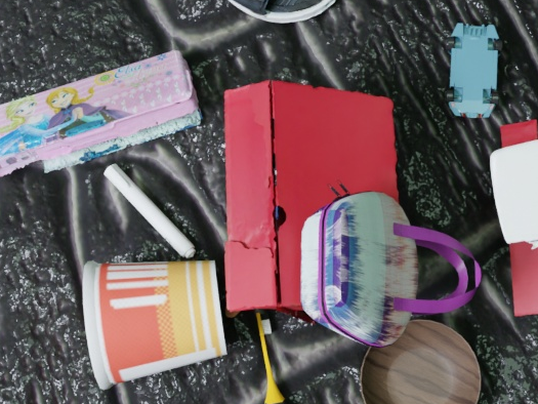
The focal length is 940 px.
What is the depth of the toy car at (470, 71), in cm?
101.9
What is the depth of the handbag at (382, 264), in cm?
85.1
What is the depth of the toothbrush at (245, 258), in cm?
98.4
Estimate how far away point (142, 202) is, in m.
0.98
